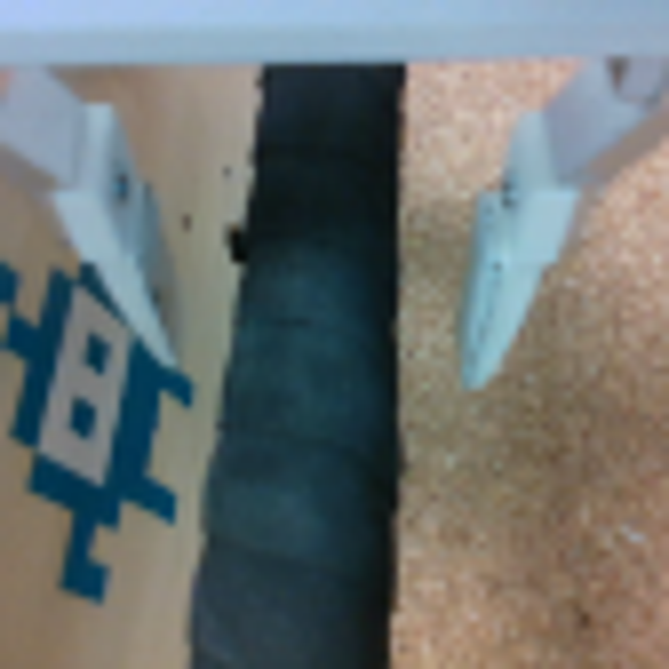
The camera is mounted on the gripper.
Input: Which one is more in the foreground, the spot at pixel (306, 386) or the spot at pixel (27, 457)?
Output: The spot at pixel (306, 386), I think.
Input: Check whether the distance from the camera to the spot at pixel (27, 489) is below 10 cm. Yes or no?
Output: No.
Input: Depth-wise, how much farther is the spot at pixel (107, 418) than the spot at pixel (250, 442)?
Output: Approximately 7.1 cm.
